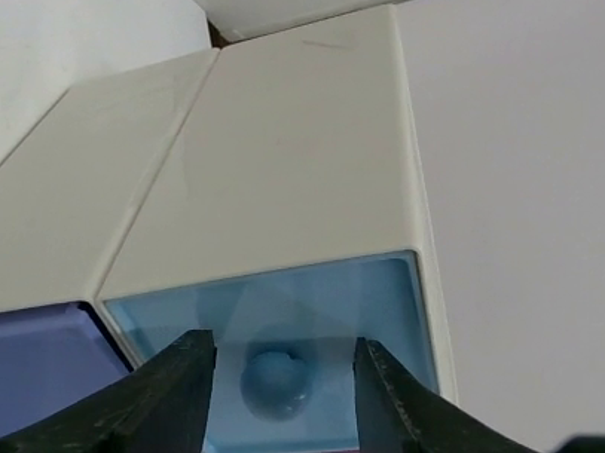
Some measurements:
**Question:** Give me the width of the round knob at (275,380), please.
**Answer:** 0.018 m

**Question:** Report the depth value at the round knob at (275,380).
**Answer:** 0.145 m

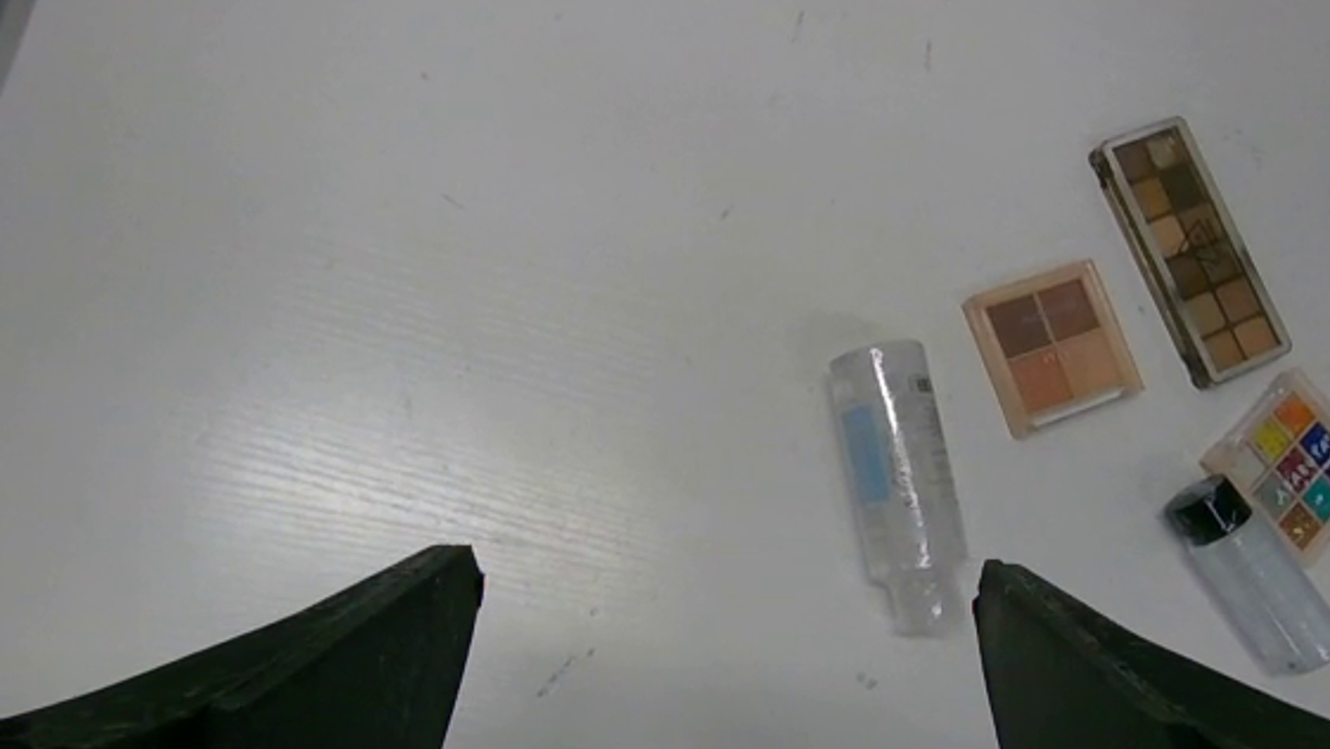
**Question:** Give me the width of the black cap at (1210,508), please.
**Answer:** 0.032 m

**Question:** Report the depth value at the black cap at (1210,508).
**Answer:** 0.406 m

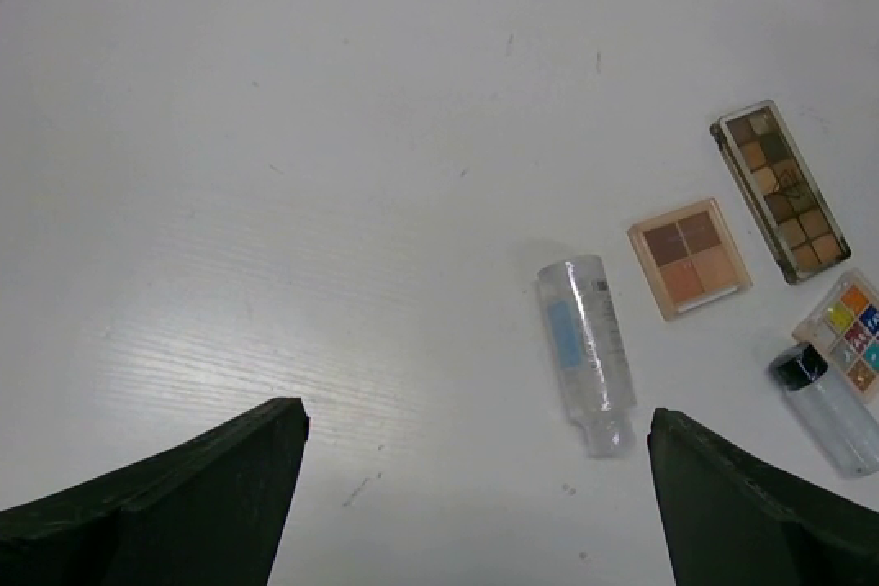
**Question:** Report the depth value at the brown palette at (686,251).
**Answer:** 0.433 m

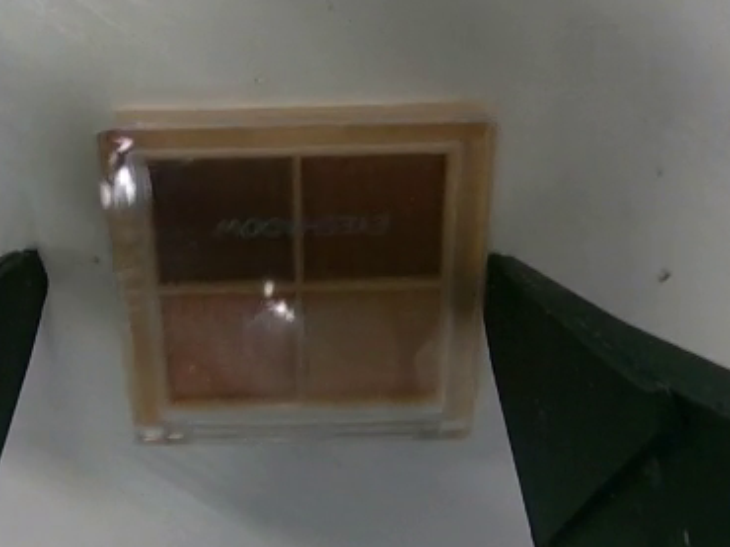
**Question:** Report the depth value at the palette at (298,247).
**Answer:** 0.145 m

